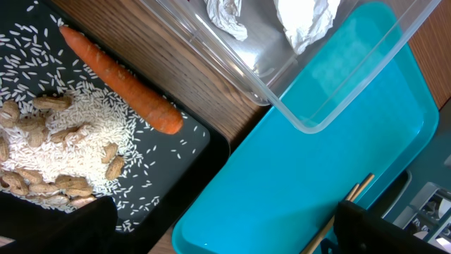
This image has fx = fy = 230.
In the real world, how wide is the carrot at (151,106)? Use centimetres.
2.0 cm
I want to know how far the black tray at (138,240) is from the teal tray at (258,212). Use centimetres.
16.9 cm
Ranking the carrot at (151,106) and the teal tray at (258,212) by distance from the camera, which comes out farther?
the teal tray
